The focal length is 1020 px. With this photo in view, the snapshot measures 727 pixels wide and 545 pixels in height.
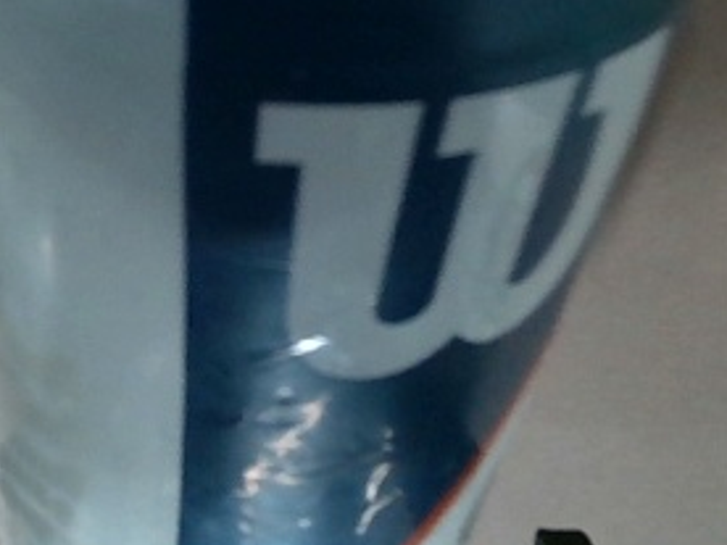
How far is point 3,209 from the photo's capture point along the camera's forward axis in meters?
0.094

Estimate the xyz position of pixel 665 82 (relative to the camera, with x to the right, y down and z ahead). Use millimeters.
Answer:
(44, -28, 151)

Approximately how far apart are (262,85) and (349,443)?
41 mm

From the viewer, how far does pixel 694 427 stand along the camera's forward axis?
8.23 inches

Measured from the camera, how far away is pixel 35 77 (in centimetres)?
8.2

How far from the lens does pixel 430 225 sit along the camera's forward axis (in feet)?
0.297

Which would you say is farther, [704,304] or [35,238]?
[704,304]

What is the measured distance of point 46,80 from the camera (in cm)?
8.2

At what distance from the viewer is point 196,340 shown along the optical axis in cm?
9.4

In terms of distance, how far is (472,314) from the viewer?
100 mm

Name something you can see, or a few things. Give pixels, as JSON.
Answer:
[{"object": "clear tennis ball can", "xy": [293, 164]}]

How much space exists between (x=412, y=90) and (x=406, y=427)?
0.127ft

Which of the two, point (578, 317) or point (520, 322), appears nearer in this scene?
point (520, 322)

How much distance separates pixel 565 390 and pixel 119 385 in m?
0.120

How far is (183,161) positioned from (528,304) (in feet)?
0.167

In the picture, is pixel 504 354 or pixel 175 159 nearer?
pixel 175 159

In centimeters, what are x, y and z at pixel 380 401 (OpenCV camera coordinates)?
(0.2, 1.2, 10.1)

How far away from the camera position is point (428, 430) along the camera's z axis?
108 mm
